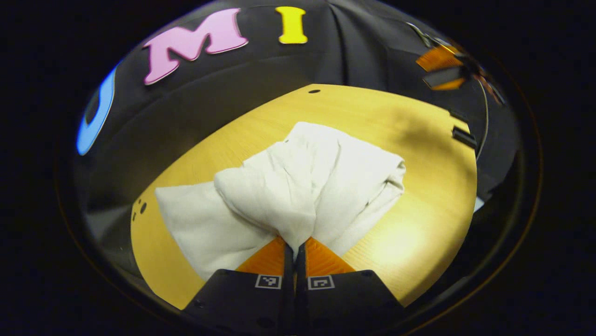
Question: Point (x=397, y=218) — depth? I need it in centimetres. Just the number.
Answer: 14.6

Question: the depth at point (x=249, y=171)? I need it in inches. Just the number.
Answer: 6.2

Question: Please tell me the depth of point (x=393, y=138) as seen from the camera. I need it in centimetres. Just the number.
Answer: 25.7

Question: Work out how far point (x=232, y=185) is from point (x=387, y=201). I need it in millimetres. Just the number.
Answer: 178

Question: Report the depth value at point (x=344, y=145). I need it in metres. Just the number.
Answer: 0.203

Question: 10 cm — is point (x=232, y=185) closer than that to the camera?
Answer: no

